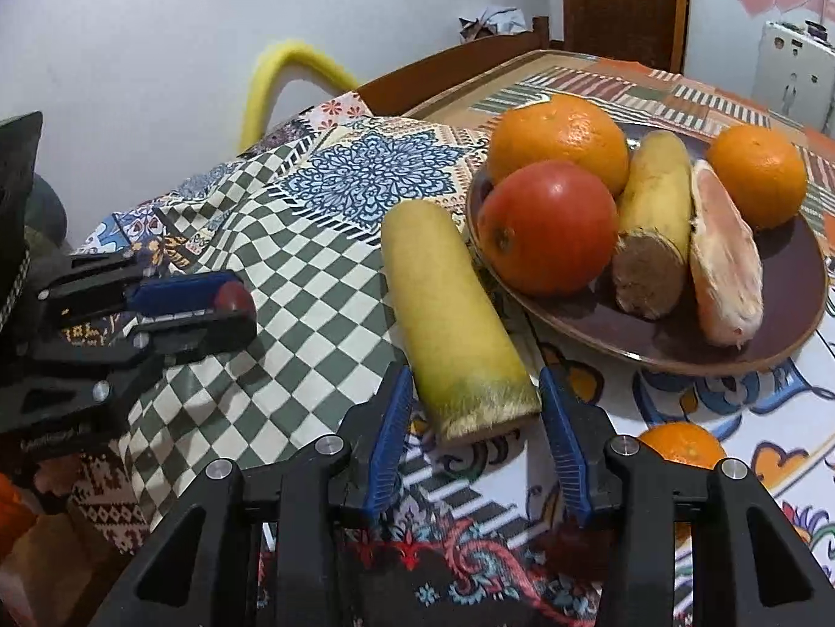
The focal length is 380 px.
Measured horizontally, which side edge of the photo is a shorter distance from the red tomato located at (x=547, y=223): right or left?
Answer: Right.
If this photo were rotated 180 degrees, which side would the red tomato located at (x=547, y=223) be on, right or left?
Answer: Left.
